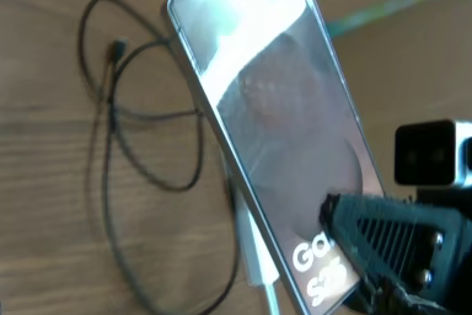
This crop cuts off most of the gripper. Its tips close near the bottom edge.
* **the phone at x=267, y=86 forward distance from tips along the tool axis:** 11 cm.
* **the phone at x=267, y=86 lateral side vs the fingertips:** Right.
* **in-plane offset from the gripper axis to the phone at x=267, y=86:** Right 4 cm, up 2 cm.
